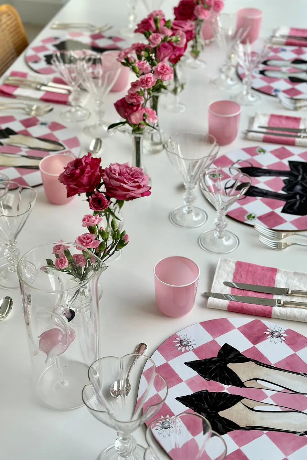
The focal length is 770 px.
Input: Estimate, in the real 3D scene, the distance from the clear wine glass at (190,170) to the pink frosted glass tumbler at (175,285). (Unit: cm) Round it. Say it as you would aloud.
Output: twenty-seven centimetres
Input: Estimate, in the real 3D scene, the distance from the silver spoon at (127,383) to the silver butter knife at (36,87). (Unit: cm) Round it. Say it as you would aloud.
Output: one hundred three centimetres
Input: Estimate, in the real 3D scene, the distance from the clear glass vase at (61,319) to the round pink checkered placemat at (66,42). (Unit: cm) Round it. Say it as you would aloud.
Output: one hundred twenty-six centimetres
Input: Can I get the width of the clear glass vase at (61,319)? (Unit: cm) Round it. Say it as you would aloud.
Output: twelve centimetres
